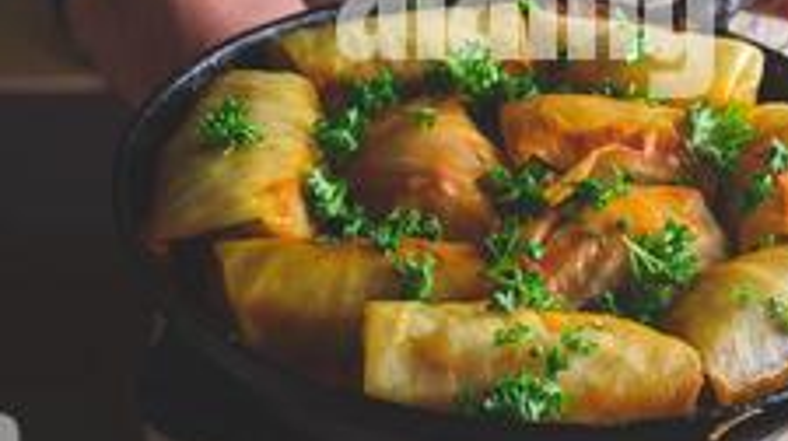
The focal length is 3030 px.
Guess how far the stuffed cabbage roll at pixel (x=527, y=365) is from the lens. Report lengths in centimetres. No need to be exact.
99 centimetres

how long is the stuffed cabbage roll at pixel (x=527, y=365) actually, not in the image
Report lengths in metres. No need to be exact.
0.11 metres

